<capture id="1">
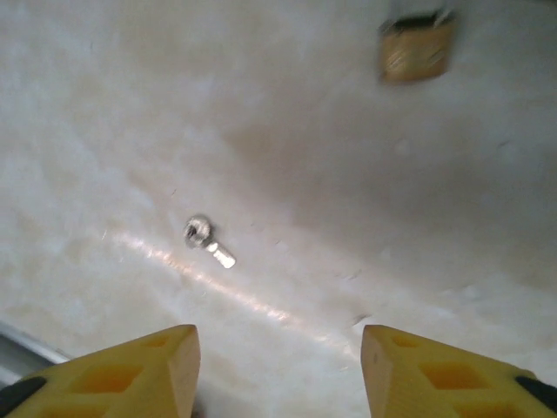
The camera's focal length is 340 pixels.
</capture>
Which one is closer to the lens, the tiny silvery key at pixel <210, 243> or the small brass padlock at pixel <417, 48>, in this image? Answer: the small brass padlock
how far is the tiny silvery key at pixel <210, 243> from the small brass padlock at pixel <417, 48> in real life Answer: 0.138 meters
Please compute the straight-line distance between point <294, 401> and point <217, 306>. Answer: 0.070 meters
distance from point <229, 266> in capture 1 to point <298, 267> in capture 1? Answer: 0.038 meters
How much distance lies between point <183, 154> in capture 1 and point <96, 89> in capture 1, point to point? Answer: 0.062 meters
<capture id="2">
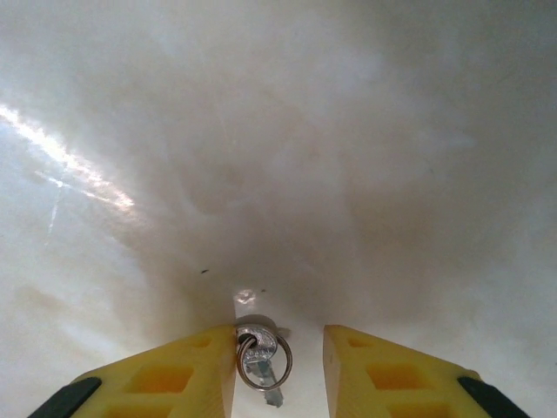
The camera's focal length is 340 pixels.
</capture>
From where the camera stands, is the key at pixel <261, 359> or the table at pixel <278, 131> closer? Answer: the table
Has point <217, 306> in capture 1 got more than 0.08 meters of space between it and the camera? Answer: yes
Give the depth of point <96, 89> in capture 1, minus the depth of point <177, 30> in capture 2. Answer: 0.120 meters
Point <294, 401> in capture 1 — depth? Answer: 0.192 meters
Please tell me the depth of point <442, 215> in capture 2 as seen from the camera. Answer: 0.090 meters
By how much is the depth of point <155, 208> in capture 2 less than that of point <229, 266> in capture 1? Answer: 0.108 meters
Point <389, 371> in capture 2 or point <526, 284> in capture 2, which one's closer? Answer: point <389, 371> in capture 2
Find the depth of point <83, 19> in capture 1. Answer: 0.185 meters
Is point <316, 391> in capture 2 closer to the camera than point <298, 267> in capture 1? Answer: yes
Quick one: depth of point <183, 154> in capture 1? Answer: 0.186 meters
